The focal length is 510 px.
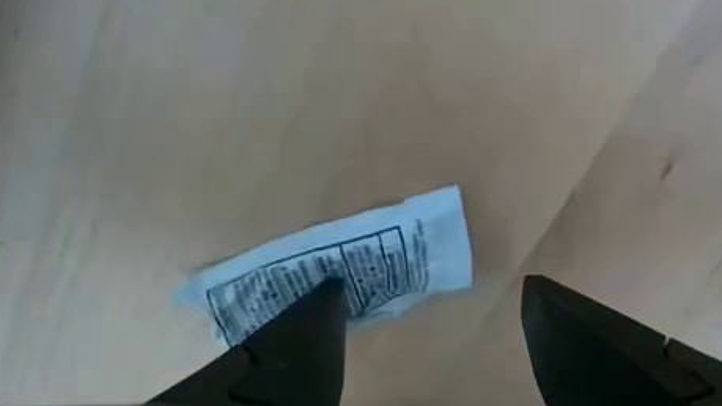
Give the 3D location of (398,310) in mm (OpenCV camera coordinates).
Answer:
(8, 24, 111)

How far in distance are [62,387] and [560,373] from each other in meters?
0.104

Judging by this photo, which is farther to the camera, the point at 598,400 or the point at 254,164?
the point at 254,164

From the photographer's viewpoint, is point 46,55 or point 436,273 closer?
point 46,55

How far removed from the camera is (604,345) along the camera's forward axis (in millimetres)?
72

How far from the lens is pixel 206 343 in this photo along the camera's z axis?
111mm

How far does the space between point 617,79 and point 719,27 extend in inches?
0.80

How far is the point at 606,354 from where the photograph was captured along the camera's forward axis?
0.071 m

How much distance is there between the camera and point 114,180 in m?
0.094

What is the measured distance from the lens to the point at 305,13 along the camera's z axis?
0.276 feet

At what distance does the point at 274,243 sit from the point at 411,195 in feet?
0.092

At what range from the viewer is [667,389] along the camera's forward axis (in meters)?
0.059

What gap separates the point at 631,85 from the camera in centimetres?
9.4

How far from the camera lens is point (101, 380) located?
11.3 centimetres

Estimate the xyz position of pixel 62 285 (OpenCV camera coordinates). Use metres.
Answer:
(-0.059, 0.016, 0.102)

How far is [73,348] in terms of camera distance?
4.28 inches

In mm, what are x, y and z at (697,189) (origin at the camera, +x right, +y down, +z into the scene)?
(72, -3, 104)

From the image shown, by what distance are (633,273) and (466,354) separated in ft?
0.139

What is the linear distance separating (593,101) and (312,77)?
0.053 m

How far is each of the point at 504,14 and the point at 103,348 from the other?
0.104 m

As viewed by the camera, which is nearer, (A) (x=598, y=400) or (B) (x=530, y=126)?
(A) (x=598, y=400)
